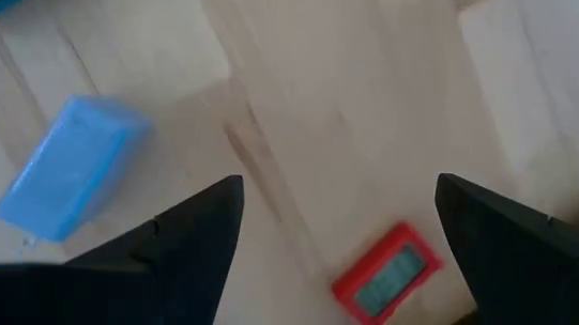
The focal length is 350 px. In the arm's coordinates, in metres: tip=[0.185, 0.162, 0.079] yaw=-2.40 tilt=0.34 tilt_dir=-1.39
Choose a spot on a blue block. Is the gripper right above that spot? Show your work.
Blue block: at (58, 195)
Where the gripper would land: (299, 152)
Offset right in the image ≈ -0.104 m
Offset up in the image ≈ -0.009 m
Image right, in the arm's axes = (cos(yaw), sin(yaw)) = (cos(-2.40), sin(-2.40)) = (-0.737, -0.675)
Image up, in the arm's axes = (-sin(yaw), cos(yaw)) = (0.675, -0.737)
Move = offset right × image right + offset up × image up = -0.104 × (-0.737, -0.675) + (-0.009) × (0.675, -0.737) = (0.071, 0.077) m
New position = tip + move = (0.185, 0.162) + (0.071, 0.077) = (0.256, 0.239) m
Length of the move = √(0.071² + 0.077²) = 0.105 m
Lined up (within 0.02 m)? 0.105 ≥ 0.02, so no
